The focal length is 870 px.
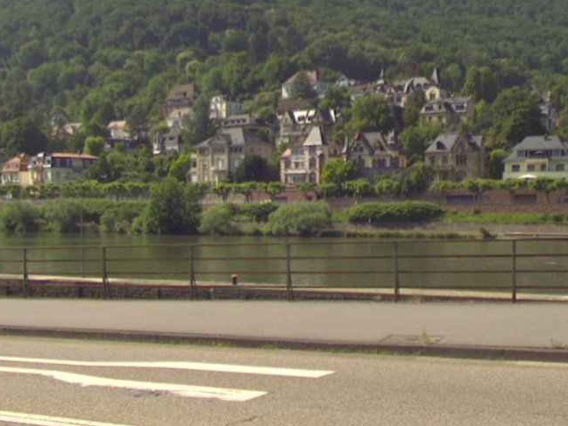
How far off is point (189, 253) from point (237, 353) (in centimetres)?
479

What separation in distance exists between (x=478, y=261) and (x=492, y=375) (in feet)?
17.0

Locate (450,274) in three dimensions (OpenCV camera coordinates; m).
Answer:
(2.79, 1.01, 14.69)

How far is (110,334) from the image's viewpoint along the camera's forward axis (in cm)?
1349

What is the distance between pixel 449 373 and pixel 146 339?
193 inches

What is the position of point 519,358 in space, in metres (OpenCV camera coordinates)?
(2.76, 1.66, 10.30)

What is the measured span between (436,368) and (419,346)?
97 cm

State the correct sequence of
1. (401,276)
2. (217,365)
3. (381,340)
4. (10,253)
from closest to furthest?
(217,365) → (381,340) → (401,276) → (10,253)

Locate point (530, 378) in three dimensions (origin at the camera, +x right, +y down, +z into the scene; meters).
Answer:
(2.63, 1.71, 9.35)

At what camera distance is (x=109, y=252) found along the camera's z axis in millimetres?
17268

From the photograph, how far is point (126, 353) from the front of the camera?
12126 millimetres

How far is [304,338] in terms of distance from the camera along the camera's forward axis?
1201 centimetres

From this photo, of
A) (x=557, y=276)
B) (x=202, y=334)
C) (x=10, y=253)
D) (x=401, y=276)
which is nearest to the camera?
(x=202, y=334)

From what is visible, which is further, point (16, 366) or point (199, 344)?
point (199, 344)

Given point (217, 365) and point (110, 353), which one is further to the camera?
point (110, 353)

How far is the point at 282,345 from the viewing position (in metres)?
11.8

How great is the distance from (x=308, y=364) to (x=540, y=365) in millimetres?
2727

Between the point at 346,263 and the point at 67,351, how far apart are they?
17.2 ft

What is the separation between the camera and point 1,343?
1397 cm

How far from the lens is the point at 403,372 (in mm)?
10105

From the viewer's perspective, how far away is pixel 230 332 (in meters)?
13.0

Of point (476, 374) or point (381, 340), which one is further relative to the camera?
point (381, 340)

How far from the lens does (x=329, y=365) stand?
1066 cm
